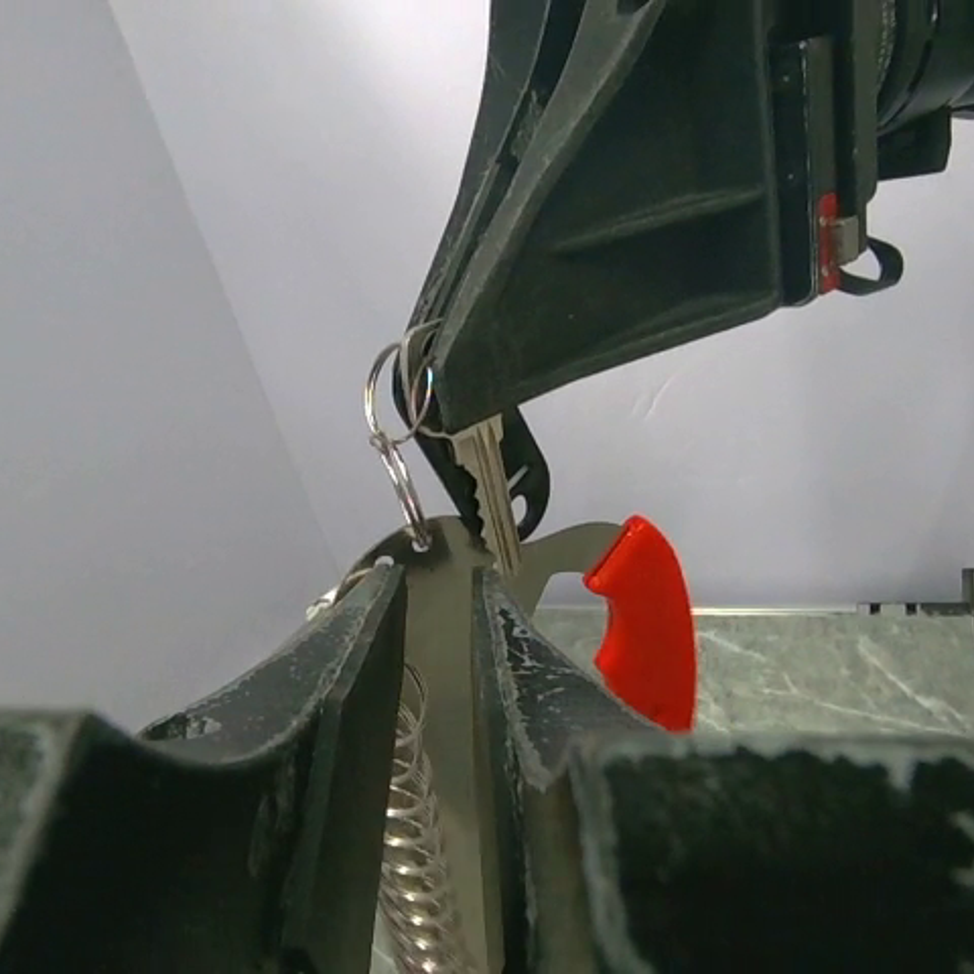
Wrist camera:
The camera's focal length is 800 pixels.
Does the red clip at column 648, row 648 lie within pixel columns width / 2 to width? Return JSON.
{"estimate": "yes"}

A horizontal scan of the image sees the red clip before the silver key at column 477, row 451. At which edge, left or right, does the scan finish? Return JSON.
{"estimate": "left"}

